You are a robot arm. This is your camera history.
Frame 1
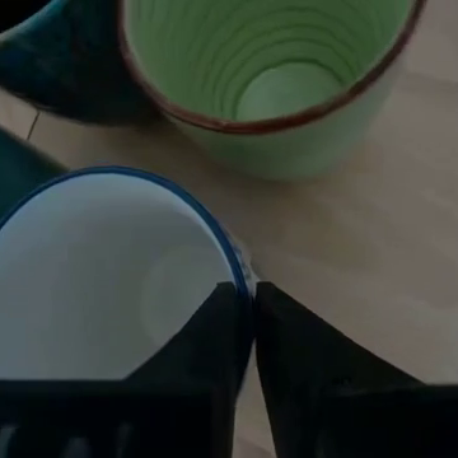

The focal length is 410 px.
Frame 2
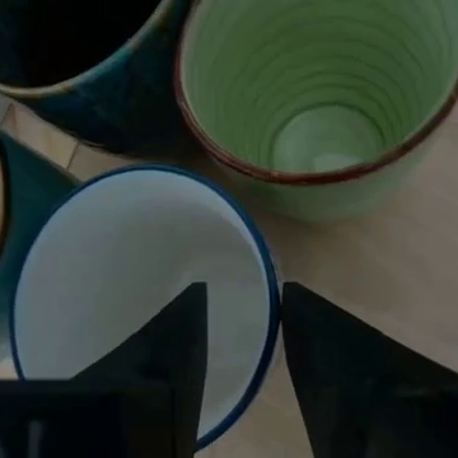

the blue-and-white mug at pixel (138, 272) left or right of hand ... left
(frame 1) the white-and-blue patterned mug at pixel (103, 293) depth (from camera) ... 6.6 inches
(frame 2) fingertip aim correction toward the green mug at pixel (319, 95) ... right: 1.6 inches; up: 2.0 inches
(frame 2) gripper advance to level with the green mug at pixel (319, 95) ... 4.6 inches
